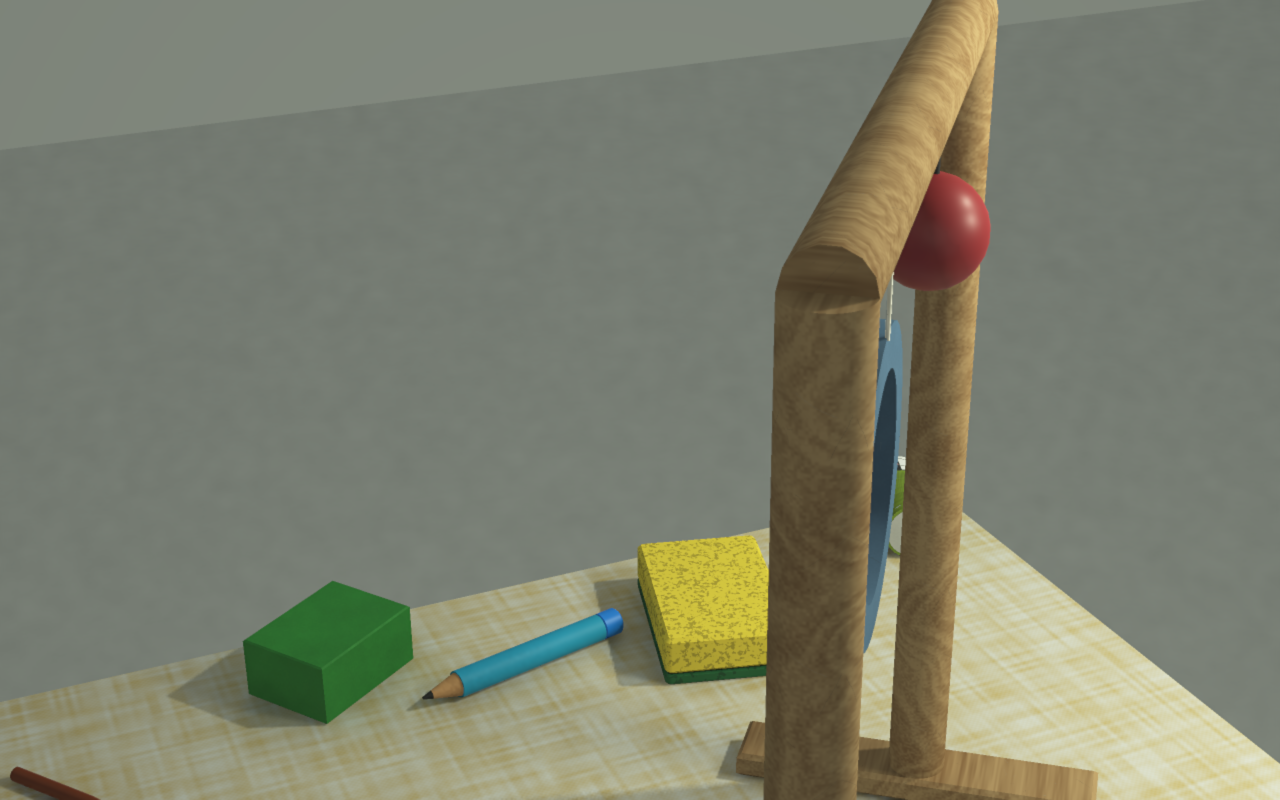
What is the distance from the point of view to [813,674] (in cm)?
47.3

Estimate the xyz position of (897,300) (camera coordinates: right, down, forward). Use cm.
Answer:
(53.8, -20.8, 390.4)

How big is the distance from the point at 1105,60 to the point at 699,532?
318.4 centimetres

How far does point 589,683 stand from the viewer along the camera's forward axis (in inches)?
36.53

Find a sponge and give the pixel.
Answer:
(706,607)

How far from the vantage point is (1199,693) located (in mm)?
2582

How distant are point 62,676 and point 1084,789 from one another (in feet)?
6.876

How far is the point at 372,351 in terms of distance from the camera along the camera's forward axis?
3686 mm

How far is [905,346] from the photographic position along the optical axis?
368.4 centimetres

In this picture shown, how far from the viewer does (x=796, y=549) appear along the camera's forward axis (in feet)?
1.510

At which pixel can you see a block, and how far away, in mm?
(328, 651), 897 mm

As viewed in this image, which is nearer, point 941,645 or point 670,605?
point 941,645

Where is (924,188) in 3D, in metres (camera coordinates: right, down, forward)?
(0.078, -0.058, 0.511)

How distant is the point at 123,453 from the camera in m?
3.287

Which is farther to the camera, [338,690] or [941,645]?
[338,690]

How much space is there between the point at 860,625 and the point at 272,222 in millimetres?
4041

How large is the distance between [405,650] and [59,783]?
179mm

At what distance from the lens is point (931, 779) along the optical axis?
834 mm
